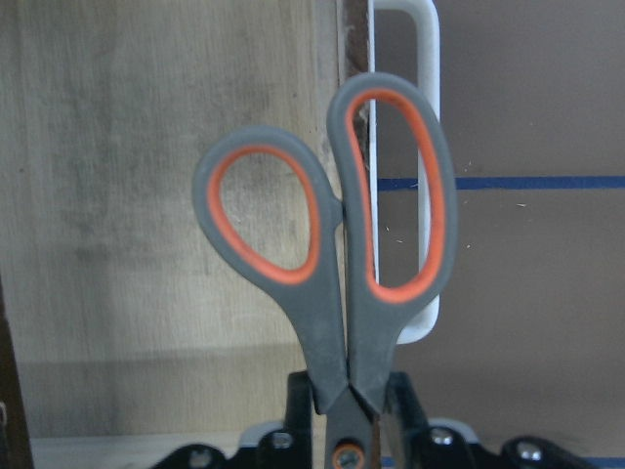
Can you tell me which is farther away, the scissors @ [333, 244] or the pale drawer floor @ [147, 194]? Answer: That would be the pale drawer floor.
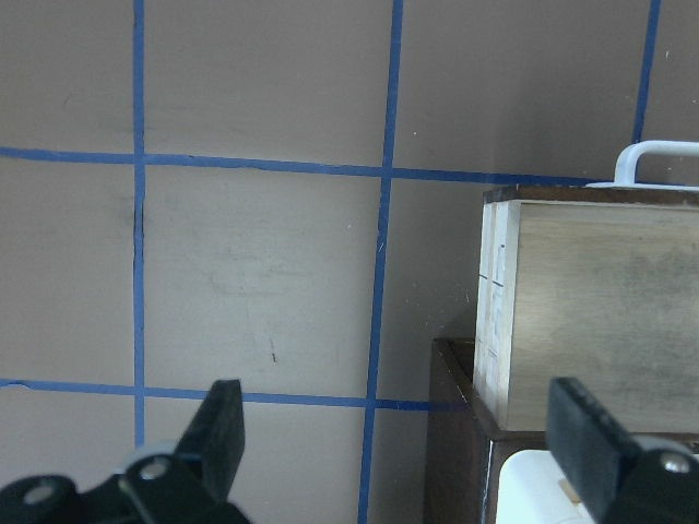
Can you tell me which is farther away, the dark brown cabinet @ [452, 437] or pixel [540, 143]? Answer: That would be pixel [540, 143].
